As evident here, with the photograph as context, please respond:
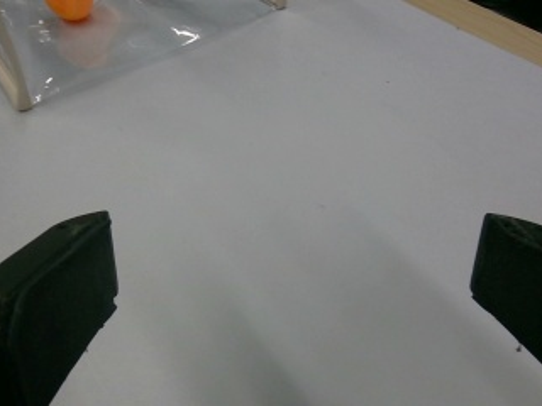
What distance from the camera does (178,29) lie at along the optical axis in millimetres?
322

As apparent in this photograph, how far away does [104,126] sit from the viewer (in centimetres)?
25.0

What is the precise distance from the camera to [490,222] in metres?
0.083

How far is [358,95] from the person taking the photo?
27.5 centimetres

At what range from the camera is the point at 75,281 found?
0.068 metres

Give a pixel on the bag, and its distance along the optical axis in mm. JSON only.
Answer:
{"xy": [141, 34], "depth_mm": 316}

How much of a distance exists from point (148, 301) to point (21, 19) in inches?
12.05

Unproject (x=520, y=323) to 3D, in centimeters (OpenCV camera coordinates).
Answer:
(5.2, 2.5, 7.8)

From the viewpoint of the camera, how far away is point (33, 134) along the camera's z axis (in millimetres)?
244

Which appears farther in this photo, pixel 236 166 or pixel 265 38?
pixel 265 38

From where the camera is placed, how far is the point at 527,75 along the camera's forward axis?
11.52 inches

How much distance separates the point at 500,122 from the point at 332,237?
6.23 inches

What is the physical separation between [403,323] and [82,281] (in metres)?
0.153

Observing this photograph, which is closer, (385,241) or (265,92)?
(385,241)

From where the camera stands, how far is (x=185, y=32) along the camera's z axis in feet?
1.048

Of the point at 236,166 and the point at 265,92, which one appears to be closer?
the point at 236,166

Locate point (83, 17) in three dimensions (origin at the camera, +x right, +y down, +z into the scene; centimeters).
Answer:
(-17.0, -16.8, 32.7)
